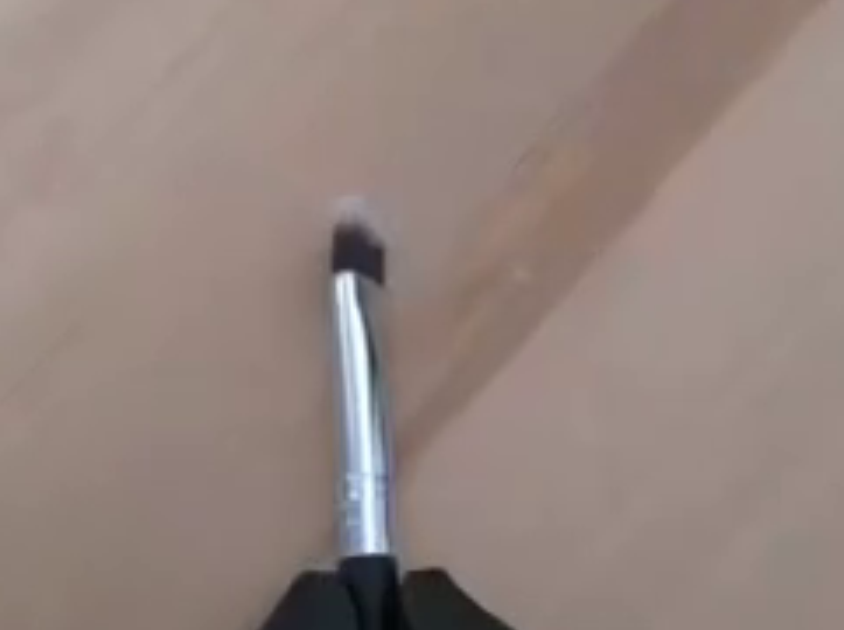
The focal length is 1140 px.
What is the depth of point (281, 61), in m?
0.11
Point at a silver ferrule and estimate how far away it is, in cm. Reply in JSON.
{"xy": [362, 516], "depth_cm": 9.4}
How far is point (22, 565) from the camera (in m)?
0.10
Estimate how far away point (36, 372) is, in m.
0.10
